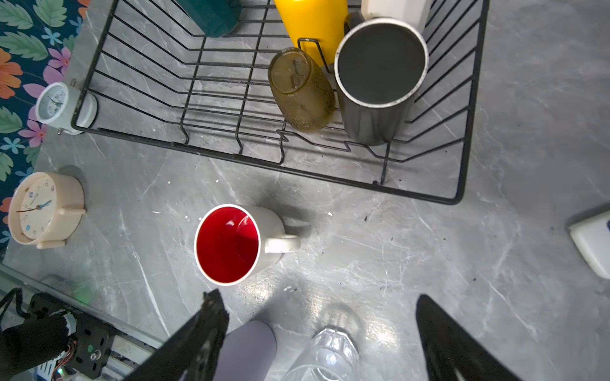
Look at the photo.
How much does the wrist need to advance for the fingertips to be even with the dish rack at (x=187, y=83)?
Answer:
37.0 centimeters.
Move the jaws to point at the dish rack: how far each way?
Answer:
Left: 23.9 centimeters; up: 6.5 centimeters.
distance from camera to the red-inside mug?
Answer:
31.2 centimeters.
Left/right offset of the red-inside mug with respect to the end effector?
Answer:
Left: 10.9 centimeters.
